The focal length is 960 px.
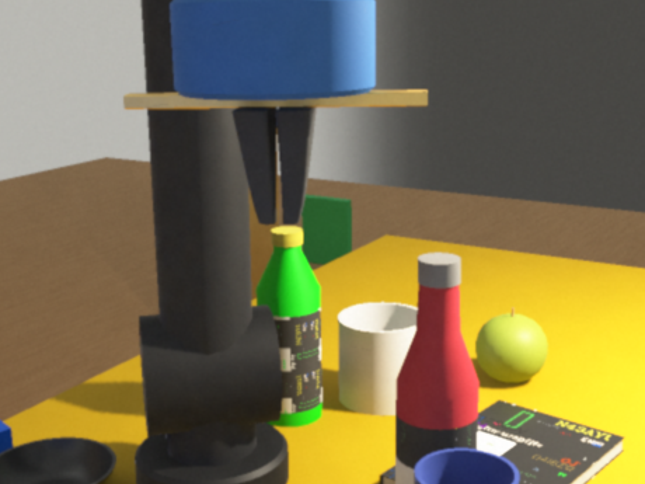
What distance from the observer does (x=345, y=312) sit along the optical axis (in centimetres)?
100.2

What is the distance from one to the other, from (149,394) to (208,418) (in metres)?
0.054

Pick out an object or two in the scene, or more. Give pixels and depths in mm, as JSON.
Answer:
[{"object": "mug", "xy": [373, 354], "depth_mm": 946}, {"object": "bottle", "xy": [432, 393], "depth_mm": 666}]

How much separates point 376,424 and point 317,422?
0.058 m

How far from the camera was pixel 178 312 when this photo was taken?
0.760 m

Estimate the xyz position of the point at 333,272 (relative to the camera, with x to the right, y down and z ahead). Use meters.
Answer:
(0.016, 0.046, 1.445)

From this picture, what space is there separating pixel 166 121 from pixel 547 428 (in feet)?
1.499

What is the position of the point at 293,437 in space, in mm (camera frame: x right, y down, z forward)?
(-27, 186, 919)

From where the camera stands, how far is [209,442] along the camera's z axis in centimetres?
78.8

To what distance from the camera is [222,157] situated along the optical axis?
0.724 meters

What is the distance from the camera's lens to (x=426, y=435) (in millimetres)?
674

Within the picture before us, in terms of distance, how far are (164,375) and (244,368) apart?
0.063 meters

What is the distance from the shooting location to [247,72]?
0.364m

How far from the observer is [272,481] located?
2.615 ft

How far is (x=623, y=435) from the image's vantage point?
35.78 inches
